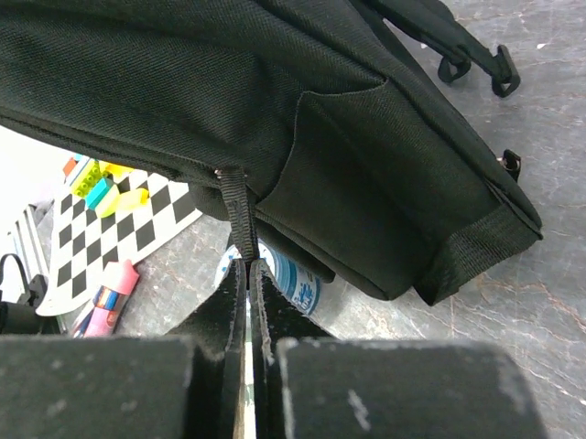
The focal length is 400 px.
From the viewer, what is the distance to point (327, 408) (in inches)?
1.22

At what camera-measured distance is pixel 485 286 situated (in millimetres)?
298

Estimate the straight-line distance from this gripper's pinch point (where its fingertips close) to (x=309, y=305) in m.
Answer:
0.211

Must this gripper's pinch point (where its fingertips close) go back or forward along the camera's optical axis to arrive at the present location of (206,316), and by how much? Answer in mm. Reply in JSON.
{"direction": "back", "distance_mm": 61}

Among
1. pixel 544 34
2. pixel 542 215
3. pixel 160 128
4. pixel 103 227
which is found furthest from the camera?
pixel 103 227

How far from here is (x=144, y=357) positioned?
0.032 meters

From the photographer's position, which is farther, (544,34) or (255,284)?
(544,34)

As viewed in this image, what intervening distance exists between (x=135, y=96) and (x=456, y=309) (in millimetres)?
263

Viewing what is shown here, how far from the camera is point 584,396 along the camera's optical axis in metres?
0.251

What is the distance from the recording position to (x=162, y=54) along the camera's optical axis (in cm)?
13.9

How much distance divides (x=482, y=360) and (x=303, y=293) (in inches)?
12.09

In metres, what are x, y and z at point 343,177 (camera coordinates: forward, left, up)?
(0.207, -0.026, 0.021)

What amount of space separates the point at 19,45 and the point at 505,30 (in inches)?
14.95

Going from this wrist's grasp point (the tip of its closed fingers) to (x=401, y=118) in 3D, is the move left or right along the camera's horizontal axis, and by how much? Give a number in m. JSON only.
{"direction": "right", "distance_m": 0.061}

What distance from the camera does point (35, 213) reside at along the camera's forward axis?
0.740 m

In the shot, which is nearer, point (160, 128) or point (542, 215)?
point (160, 128)

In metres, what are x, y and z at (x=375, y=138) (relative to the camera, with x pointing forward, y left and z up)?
(0.182, -0.037, 0.036)

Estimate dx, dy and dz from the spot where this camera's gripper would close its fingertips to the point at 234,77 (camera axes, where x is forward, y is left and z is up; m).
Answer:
(0.006, 0.006, 0.073)

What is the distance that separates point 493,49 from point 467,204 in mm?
221

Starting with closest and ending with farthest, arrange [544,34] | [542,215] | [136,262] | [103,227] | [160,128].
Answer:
[160,128]
[542,215]
[544,34]
[136,262]
[103,227]

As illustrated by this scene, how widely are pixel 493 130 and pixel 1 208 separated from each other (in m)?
0.842

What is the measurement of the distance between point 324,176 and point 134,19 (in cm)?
10.9

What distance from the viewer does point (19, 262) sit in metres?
0.618

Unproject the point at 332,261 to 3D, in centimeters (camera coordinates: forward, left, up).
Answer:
(24.7, -2.4, -2.6)

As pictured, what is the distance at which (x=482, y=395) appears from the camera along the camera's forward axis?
3.3 centimetres

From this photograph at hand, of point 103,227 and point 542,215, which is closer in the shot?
point 542,215

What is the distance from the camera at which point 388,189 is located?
227 millimetres
